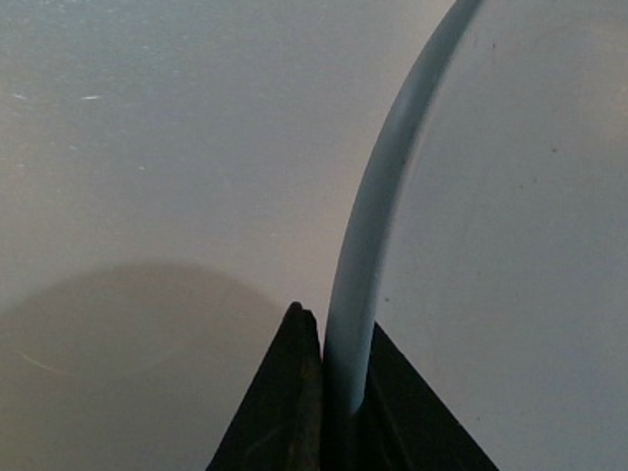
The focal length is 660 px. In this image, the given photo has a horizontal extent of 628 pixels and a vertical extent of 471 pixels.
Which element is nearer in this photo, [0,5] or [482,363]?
[482,363]

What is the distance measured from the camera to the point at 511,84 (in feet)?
0.436

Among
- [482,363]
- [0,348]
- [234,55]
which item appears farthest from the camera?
[234,55]

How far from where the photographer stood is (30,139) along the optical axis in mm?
243

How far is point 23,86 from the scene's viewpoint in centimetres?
24.2

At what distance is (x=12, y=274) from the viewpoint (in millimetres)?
239

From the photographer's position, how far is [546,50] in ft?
0.454

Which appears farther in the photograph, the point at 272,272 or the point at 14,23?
the point at 272,272

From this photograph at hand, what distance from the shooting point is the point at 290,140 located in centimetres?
31.4

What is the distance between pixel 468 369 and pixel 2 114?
0.195 metres

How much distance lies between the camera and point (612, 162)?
15.7 cm

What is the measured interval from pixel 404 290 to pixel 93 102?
18.4 centimetres

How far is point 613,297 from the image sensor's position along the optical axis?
0.524 feet

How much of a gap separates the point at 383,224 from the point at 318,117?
0.246 meters

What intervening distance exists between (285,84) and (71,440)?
0.182 m

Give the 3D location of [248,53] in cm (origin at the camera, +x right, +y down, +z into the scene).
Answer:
(-3.1, -8.5, 30.1)

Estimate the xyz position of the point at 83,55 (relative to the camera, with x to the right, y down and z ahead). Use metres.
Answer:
(-0.094, -0.073, 0.255)

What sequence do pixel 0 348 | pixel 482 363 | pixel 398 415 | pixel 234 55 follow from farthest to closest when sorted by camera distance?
pixel 234 55 → pixel 0 348 → pixel 482 363 → pixel 398 415

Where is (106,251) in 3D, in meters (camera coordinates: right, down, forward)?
(-0.083, 0.006, 0.259)

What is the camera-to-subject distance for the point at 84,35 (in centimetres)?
25.6

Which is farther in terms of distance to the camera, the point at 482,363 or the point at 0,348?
the point at 0,348

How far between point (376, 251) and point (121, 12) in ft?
0.725
